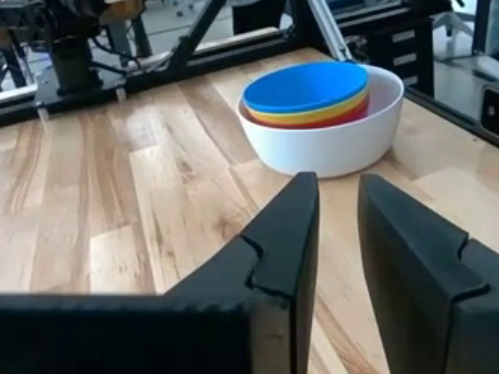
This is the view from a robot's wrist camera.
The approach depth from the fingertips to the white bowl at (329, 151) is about 287 millimeters.
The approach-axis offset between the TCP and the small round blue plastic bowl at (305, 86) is 404 millimeters.
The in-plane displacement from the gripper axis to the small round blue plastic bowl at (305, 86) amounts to 4 millimeters to the left and 88 millimeters down.
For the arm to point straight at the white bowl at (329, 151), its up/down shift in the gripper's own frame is 112 millimeters down.
